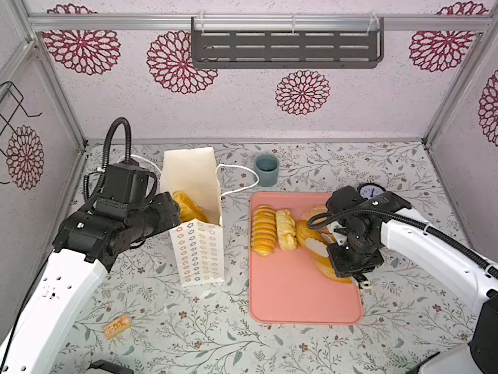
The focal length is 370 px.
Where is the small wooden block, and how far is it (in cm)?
(123, 323), 84.6 cm
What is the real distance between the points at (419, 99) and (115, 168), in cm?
100.8
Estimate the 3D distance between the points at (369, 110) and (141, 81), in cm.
72.7
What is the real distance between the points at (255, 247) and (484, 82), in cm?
77.8
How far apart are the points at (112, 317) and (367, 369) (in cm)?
58.8
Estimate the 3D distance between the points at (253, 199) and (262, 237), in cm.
15.2
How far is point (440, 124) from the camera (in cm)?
120.4
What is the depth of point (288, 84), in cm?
112.7
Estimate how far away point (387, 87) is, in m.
1.134
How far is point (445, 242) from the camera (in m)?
0.522
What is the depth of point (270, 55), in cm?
95.8
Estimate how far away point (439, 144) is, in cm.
125.2
